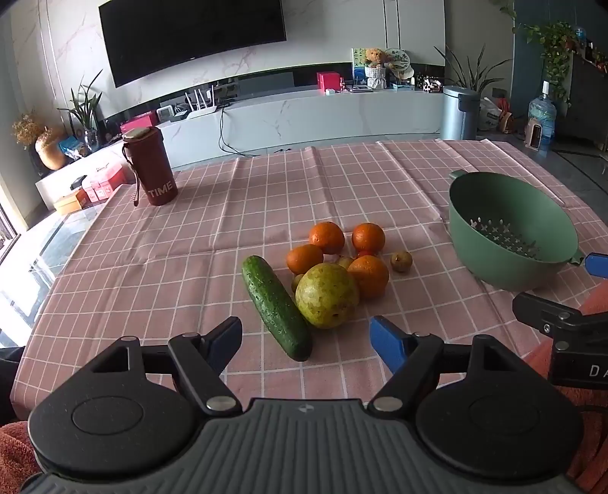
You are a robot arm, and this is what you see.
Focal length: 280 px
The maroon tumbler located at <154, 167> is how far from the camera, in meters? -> It's roughly 0.492 m from the lens.
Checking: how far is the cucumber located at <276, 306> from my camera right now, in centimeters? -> Approximately 28.1 cm.
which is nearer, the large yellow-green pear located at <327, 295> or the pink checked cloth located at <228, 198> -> Should be the large yellow-green pear.
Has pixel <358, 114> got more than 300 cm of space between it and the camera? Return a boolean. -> False
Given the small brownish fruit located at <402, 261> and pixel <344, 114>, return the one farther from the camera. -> Pixel <344, 114> lies farther out.
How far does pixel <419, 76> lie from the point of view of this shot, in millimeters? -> 1655 mm or so.
